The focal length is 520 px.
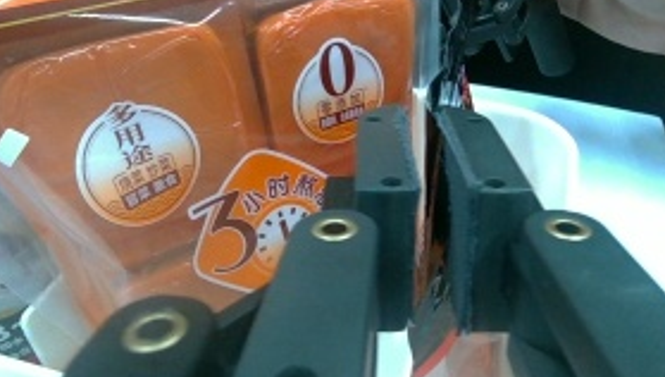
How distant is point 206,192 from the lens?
170 millimetres

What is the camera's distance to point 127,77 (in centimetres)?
14.7

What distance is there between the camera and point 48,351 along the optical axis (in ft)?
0.624

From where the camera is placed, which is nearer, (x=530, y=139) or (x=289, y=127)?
(x=289, y=127)

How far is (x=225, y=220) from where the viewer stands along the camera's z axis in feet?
0.581

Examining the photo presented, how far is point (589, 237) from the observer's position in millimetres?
72

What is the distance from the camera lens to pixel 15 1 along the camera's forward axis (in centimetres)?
12.9

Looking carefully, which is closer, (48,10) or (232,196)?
(48,10)

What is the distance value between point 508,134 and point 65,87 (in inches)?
6.56

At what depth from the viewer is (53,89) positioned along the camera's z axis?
0.140 meters

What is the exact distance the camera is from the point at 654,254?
0.907 feet

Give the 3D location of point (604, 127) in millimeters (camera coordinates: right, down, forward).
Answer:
(204, -46, 368)

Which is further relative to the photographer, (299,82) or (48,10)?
(299,82)

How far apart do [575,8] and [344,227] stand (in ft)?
0.968

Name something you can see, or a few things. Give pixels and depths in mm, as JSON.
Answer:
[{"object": "orange packet", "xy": [153, 127], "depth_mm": 155}]

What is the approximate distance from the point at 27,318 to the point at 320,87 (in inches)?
4.87

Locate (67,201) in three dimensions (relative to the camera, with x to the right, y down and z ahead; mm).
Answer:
(-72, 3, 150)

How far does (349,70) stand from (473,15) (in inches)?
4.16
